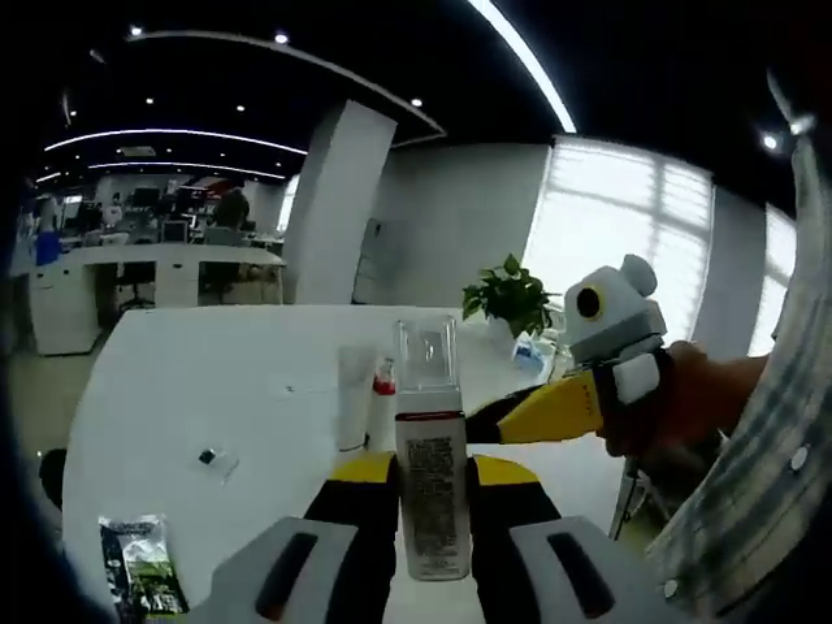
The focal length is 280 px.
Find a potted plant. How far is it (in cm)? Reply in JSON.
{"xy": [512, 298], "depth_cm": 99.5}
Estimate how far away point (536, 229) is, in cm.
232.9
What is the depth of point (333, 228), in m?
2.495
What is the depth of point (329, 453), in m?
0.362
